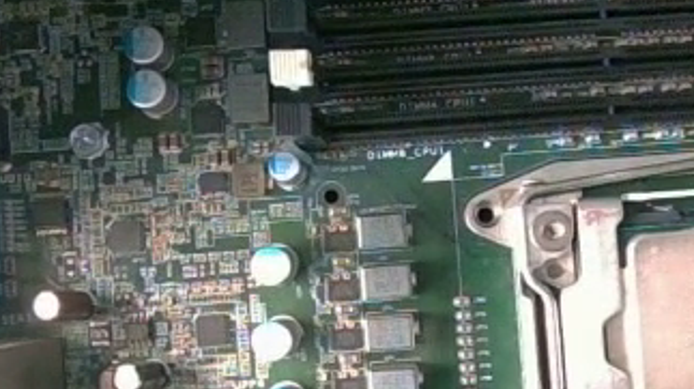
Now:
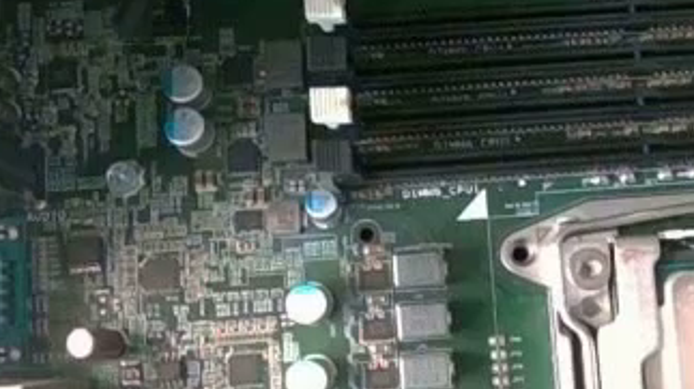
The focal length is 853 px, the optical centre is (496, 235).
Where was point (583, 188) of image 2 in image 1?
[548, 149]
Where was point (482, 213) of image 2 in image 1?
[447, 175]
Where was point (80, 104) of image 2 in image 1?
[42, 65]
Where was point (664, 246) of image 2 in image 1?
[628, 208]
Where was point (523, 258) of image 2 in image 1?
[487, 220]
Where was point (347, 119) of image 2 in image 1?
[307, 81]
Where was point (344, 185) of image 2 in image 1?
[308, 147]
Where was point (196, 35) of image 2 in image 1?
out of view
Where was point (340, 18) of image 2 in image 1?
out of view
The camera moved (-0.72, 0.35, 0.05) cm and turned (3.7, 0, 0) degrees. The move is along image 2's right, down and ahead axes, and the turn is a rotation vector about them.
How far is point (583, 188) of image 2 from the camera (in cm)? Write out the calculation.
Same point in image 1: (548, 149)
Lens distortion: small
Without the rotation = (548, 149) rotated by (-3.7, 0, 0) degrees = (548, 204)
Parallax in x = 548 − 583 = -35 px
Pixels from centre = 548 − 496 = 52 px
Depth = (focal length × move right − pixels from centre × move ahead) ÷ parallax = (853 × (-0.72) − 52 × 0.05) ÷ (-35) = (-614.16 − 2.6) ÷ (-35) = -616.76 ÷ (-35) = 17.6 cm
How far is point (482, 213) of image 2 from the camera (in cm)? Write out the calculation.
Same point in image 1: (447, 175)
Lens distortion: small
Without the rotation = (447, 175) rotated by (-3.7, 0, 0) degrees = (447, 230)
Parallax in x = 447 − 482 = -35 px
Pixels from centre = 447 − 496 = -49 px
Depth = (focal length × move right − pixels from centre × move ahead) ÷ parallax = (853 × (-0.72) − (-49) × 0.05) ÷ (-35) = (-614.16 − (-2.45)) ÷ (-35) = -611.71 ÷ (-35) = 17.5 cm
